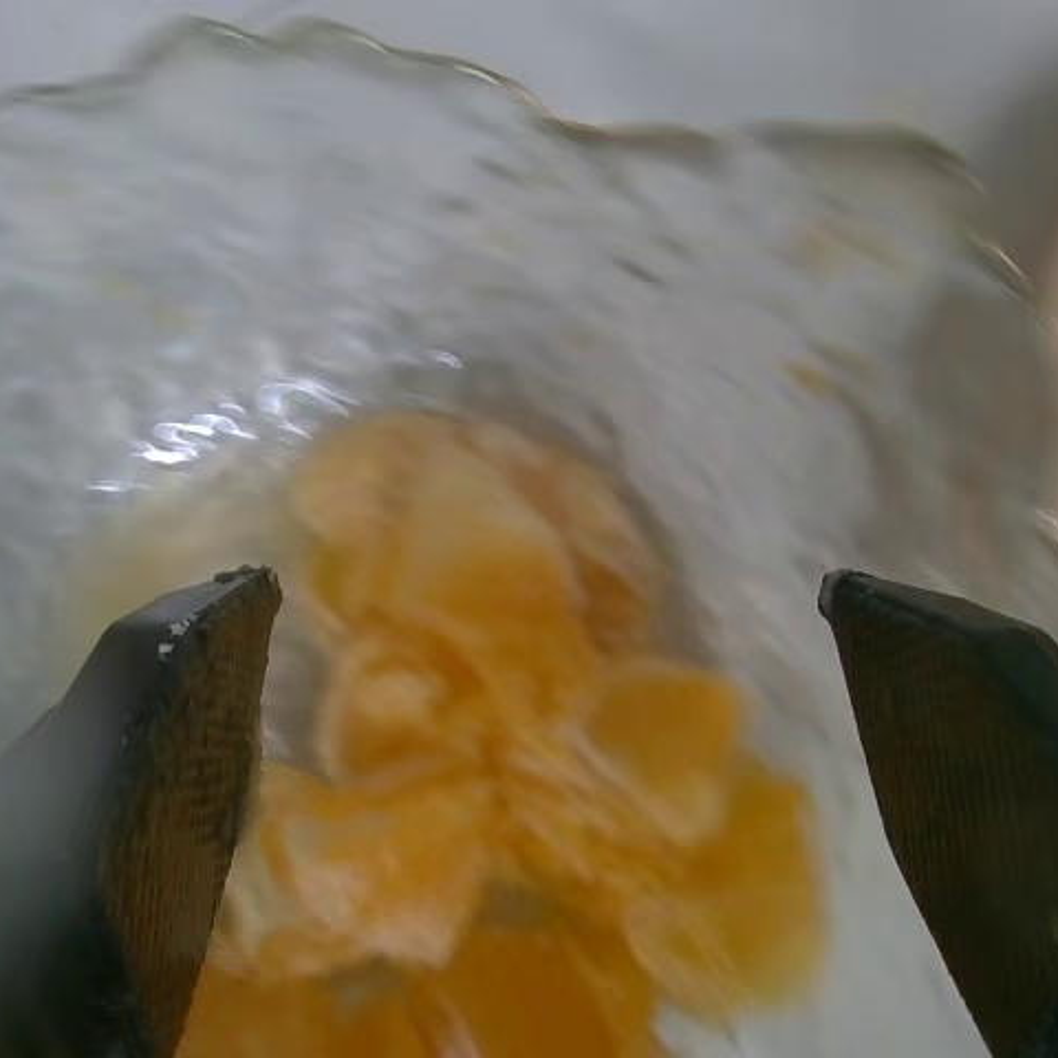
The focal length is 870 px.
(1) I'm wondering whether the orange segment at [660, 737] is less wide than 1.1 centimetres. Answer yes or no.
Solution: no
